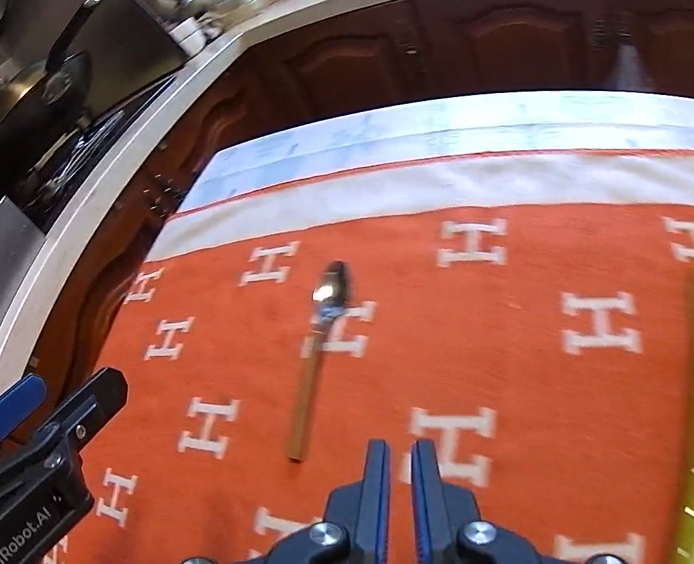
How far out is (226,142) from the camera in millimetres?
740

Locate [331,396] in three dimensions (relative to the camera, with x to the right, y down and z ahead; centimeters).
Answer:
(-1.1, 7.1, 25.5)

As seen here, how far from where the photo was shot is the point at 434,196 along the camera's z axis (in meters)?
0.334

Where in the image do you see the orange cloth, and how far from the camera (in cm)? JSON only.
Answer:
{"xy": [499, 351], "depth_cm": 23.0}

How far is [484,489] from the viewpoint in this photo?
185 mm

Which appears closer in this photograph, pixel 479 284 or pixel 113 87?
pixel 479 284

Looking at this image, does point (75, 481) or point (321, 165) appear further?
point (321, 165)

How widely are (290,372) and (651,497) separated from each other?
23.7 cm

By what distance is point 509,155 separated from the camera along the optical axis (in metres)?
0.336

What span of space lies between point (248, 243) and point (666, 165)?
388mm

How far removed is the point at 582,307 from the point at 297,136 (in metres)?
0.405

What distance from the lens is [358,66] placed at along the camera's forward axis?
30.43 inches

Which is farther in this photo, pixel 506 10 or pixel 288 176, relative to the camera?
pixel 506 10

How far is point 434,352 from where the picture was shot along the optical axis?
247 millimetres

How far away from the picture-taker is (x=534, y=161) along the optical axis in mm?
321

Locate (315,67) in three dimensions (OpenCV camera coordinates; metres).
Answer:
(-0.077, -0.455, 0.795)

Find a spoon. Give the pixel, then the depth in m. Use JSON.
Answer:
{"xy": [318, 335], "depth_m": 0.289}

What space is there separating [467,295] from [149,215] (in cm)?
49.6

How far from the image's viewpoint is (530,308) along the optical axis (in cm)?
24.0
